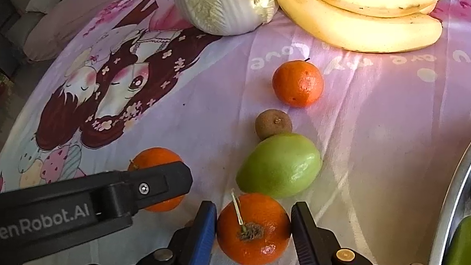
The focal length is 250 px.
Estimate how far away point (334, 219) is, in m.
0.14
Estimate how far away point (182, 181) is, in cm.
13.2
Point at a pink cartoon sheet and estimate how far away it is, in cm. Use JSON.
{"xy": [141, 79], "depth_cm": 26.8}
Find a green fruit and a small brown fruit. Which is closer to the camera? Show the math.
Green fruit: at (285, 162), depth ~ 14.2 cm
Small brown fruit: at (272, 122), depth ~ 16.7 cm
Compare the depths: 14.2 < 16.7
Answer: green fruit
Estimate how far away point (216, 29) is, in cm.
24.1
